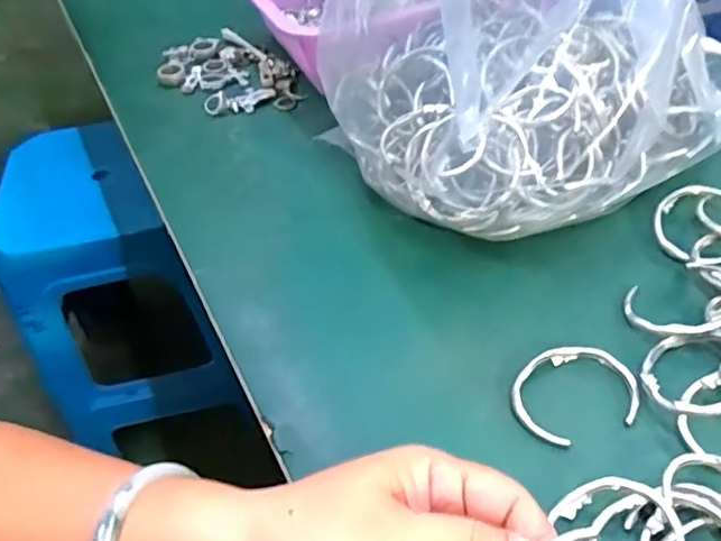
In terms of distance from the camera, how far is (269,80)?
1.924ft

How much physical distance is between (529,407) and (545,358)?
0.112ft

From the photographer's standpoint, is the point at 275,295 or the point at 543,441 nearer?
the point at 543,441

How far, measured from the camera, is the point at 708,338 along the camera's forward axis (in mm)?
344

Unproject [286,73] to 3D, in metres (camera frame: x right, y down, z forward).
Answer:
(-0.068, -0.183, 0.591)

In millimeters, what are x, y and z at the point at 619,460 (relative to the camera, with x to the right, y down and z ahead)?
(131, 96, 312)

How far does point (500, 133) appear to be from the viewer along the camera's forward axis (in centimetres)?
41.2

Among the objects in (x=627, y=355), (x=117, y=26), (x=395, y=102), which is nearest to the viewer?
(x=627, y=355)

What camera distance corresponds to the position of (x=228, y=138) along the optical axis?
53.7 cm

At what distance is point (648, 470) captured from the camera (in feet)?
1.009

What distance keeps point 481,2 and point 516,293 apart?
0.788 feet

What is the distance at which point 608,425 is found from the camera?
326 millimetres

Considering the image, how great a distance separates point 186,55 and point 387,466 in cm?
51.4

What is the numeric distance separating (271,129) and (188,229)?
5.02 inches

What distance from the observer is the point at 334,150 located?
1.654 feet

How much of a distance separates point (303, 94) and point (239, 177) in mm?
123

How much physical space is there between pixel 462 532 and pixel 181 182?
377 millimetres

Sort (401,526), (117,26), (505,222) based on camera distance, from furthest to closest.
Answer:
(117,26), (505,222), (401,526)

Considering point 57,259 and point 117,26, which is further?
point 57,259

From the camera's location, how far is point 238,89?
585mm

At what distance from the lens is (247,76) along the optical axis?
59.6 cm

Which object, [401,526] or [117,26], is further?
[117,26]

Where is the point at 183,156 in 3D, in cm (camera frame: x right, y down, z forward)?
(-14.3, -9.3, 52.1)
